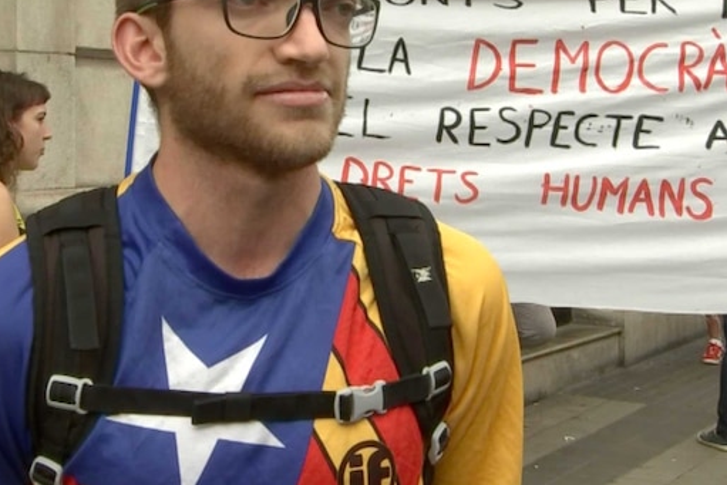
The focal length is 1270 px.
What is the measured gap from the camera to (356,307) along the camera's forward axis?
1683 mm

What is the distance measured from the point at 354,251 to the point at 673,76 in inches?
100

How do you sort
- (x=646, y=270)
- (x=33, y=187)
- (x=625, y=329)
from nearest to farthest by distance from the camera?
(x=646, y=270), (x=33, y=187), (x=625, y=329)

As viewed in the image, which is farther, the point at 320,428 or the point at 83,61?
the point at 83,61

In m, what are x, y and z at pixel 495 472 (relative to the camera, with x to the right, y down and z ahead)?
(0.19, 0.33, 1.83)

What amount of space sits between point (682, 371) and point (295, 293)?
8876 mm

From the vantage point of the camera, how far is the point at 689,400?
900cm

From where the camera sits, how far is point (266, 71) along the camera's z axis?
156cm

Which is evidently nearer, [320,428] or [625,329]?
[320,428]

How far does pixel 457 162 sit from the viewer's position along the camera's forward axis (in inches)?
158

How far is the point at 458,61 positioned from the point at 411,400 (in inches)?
99.1

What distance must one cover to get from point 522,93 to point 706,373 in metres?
6.58

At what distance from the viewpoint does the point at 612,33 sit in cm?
404

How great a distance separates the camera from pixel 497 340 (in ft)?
5.84

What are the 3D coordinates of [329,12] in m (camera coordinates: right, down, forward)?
(-0.04, -0.30, 1.61)

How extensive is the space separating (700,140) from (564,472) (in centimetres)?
335

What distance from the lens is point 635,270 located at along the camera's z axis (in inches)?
157

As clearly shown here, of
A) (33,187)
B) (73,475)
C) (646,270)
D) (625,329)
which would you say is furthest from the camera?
(625,329)

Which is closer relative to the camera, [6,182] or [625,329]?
[6,182]

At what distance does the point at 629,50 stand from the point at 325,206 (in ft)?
8.27

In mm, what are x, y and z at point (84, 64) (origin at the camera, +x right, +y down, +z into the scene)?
(-1214, -773, 5432)

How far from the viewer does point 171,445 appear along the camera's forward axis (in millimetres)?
1554

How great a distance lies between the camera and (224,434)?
61.8 inches
